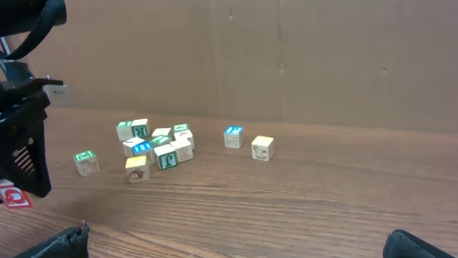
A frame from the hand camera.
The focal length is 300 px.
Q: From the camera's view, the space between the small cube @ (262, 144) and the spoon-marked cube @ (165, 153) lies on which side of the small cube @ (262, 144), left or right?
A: left
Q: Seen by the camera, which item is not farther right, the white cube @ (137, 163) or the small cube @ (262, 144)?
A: the white cube
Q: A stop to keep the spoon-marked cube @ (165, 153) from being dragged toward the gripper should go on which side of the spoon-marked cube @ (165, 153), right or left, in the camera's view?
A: right
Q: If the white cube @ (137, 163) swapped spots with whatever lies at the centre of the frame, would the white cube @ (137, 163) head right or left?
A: right
